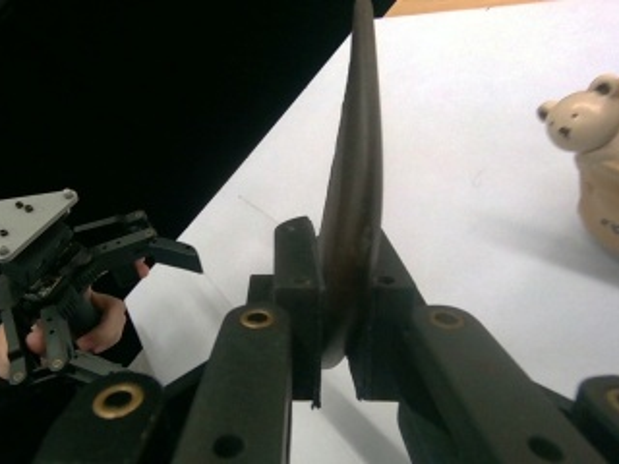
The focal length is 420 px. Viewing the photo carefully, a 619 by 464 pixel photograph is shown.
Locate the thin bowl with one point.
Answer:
(356, 165)

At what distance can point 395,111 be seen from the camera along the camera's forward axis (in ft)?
1.385

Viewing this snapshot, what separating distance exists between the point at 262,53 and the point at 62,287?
97.6 cm

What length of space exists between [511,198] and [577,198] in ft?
0.125

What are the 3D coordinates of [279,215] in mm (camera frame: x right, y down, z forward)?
(-32, -17, 443)

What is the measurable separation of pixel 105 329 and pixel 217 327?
0.359 ft

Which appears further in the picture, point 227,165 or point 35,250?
point 227,165

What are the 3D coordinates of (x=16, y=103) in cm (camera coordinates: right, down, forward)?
(-63.9, -28.1, 87.5)

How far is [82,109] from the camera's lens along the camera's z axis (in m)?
0.939

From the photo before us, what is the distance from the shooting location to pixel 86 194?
39.85 inches

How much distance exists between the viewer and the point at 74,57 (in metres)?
0.893

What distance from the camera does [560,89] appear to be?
1.045ft

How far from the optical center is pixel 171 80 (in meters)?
1.016

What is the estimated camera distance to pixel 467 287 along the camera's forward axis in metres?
0.276

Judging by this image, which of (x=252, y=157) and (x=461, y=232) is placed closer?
(x=461, y=232)

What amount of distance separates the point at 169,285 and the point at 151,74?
0.697 m

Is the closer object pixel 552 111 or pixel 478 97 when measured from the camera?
pixel 552 111

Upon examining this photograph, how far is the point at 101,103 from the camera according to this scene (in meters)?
0.955
